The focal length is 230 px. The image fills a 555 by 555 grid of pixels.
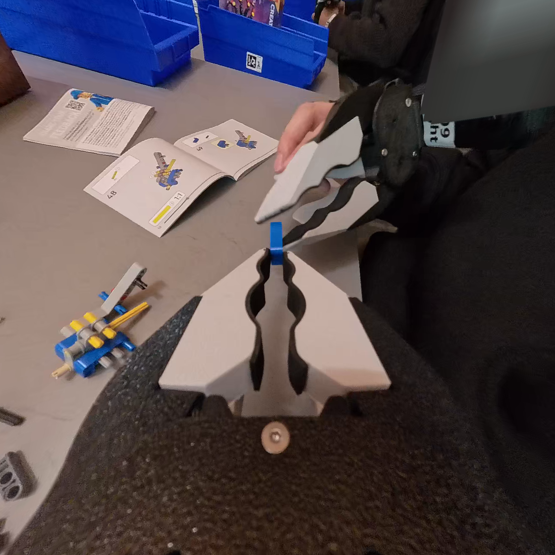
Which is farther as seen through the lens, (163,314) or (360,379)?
(163,314)

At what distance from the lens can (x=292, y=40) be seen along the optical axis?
20.23 inches

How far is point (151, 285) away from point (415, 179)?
0.284 m

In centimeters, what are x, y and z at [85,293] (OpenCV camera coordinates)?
(-15.1, 1.3, 18.3)

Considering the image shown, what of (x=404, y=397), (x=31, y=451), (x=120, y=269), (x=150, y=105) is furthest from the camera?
(x=150, y=105)

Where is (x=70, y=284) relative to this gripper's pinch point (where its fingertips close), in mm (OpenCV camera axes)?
(-164, 20, 32)

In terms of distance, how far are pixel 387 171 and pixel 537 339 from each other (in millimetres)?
152

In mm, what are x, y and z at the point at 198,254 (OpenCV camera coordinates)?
(-76, -22, 224)

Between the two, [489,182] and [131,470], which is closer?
[131,470]

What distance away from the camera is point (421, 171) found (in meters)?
0.249

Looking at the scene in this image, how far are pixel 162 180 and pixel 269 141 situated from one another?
19.8 centimetres

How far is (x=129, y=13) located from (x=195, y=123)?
0.156 meters

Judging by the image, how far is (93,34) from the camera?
1.152 feet

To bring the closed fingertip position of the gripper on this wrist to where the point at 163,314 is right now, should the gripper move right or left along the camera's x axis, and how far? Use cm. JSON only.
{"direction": "left", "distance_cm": 9.1}

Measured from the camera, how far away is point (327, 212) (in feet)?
0.577

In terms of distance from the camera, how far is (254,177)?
0.311 m

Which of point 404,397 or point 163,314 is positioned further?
point 163,314

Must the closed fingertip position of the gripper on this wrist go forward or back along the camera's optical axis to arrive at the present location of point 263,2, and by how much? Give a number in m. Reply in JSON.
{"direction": "forward", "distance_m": 0.362}

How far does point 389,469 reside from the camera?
0.045 metres

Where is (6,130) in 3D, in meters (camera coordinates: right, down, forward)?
(-0.316, -0.171, 0.271)

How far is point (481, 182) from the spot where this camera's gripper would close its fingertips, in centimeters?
21.9

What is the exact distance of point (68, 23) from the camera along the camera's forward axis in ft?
1.130

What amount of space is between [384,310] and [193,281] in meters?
0.187

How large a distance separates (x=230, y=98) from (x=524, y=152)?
17.42 inches

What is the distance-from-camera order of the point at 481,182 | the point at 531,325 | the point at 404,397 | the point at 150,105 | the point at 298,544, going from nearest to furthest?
the point at 298,544
the point at 404,397
the point at 531,325
the point at 481,182
the point at 150,105

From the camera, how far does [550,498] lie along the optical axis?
130mm

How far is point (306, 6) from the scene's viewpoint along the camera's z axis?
99.3 cm
